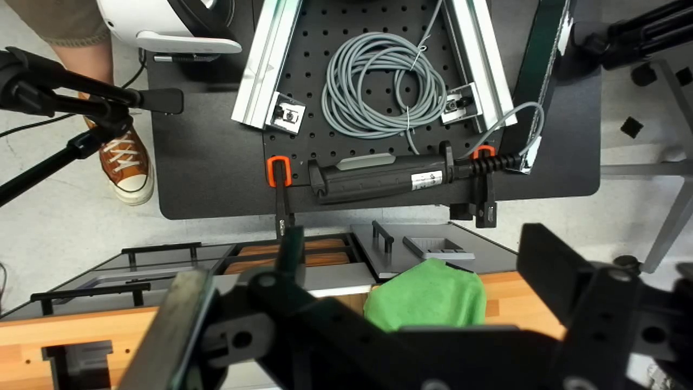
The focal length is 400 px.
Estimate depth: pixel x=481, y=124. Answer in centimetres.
58.2 centimetres
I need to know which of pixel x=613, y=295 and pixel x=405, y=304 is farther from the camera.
pixel x=405, y=304
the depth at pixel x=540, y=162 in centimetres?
63.1 centimetres
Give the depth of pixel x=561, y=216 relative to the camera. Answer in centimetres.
143.2 centimetres
